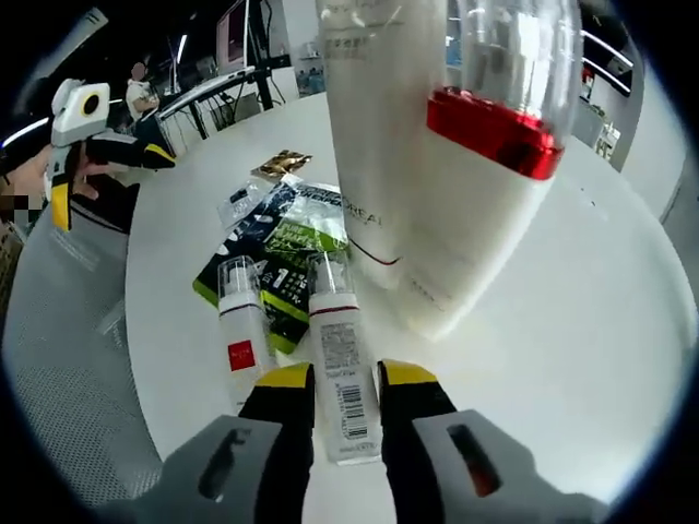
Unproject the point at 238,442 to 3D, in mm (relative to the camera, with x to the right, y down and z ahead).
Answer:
(-32, 53, 45)

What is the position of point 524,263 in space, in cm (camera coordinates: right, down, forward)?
(15.2, 0.2, 15.5)

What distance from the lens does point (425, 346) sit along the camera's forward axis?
129mm

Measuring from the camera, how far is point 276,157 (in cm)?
28.8

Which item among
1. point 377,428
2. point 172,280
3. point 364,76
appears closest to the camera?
point 364,76

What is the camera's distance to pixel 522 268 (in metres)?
0.15

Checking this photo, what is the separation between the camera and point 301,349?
13.4cm

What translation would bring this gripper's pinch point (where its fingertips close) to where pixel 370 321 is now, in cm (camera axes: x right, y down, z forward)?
(0.3, -1.7, 1.5)

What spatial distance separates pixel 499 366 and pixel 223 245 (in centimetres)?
24.5

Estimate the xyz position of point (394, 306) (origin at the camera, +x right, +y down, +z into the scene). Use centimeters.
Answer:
(3.0, 2.9, 14.2)

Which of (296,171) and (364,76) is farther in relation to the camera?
(296,171)

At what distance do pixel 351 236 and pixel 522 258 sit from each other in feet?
0.50

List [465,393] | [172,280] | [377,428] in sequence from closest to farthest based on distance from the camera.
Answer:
[377,428]
[465,393]
[172,280]

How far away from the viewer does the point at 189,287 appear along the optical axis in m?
0.17

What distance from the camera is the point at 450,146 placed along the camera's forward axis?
0.154 feet

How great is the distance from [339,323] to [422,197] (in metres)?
0.07

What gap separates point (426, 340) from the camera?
13.2 cm

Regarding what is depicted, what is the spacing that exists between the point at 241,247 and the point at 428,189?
0.566 ft

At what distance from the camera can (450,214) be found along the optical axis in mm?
60

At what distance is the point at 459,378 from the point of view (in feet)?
0.38

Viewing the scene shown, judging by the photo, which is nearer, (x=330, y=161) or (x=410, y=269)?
(x=410, y=269)

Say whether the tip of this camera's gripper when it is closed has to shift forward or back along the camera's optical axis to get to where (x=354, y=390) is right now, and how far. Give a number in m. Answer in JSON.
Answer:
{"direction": "back", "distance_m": 0.033}

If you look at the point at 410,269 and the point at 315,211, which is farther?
the point at 315,211

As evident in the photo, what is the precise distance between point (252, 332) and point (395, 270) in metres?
0.09

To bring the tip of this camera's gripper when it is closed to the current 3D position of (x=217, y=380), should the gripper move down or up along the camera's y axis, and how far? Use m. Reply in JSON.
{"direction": "down", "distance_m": 0.027}

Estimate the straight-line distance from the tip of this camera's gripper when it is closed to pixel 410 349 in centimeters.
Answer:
2.7
